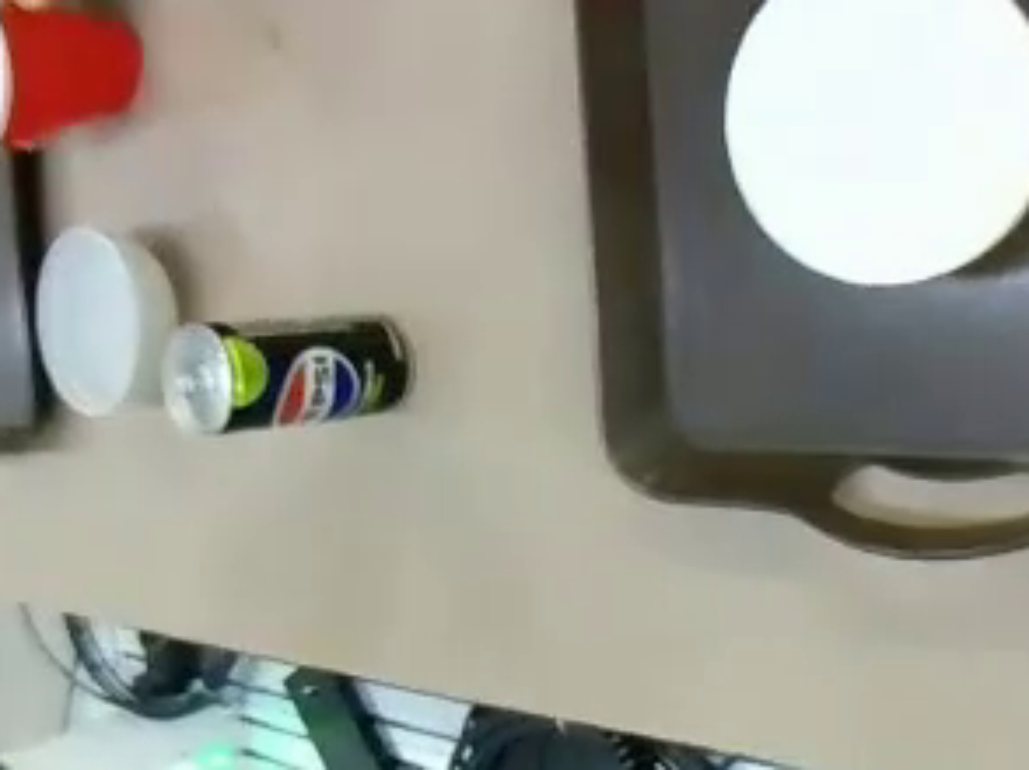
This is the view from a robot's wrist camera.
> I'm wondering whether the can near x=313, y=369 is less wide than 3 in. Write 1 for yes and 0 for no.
1
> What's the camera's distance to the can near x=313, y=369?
571 mm
